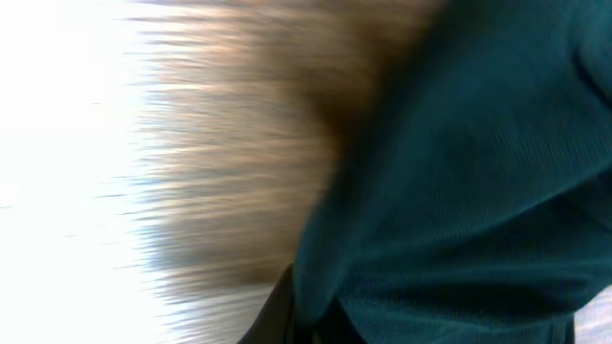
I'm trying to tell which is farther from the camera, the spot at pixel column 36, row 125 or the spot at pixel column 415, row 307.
The spot at pixel column 415, row 307
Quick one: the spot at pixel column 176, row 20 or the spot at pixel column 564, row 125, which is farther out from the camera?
The spot at pixel column 564, row 125
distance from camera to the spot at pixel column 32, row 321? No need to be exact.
82 millimetres
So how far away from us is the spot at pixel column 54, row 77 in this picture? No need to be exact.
65 millimetres
